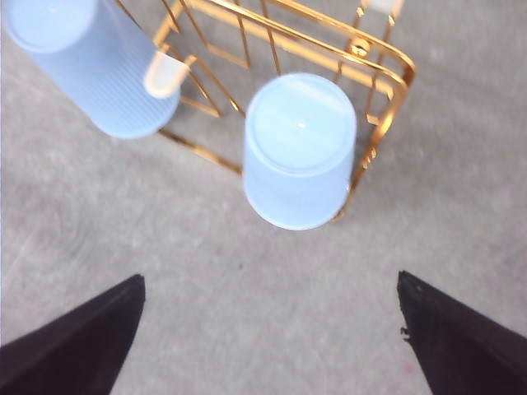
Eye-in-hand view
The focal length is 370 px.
the cup near (300, 123) width across: 57 millimetres.
the cup near (300, 123) z distance from camera: 188 millimetres.
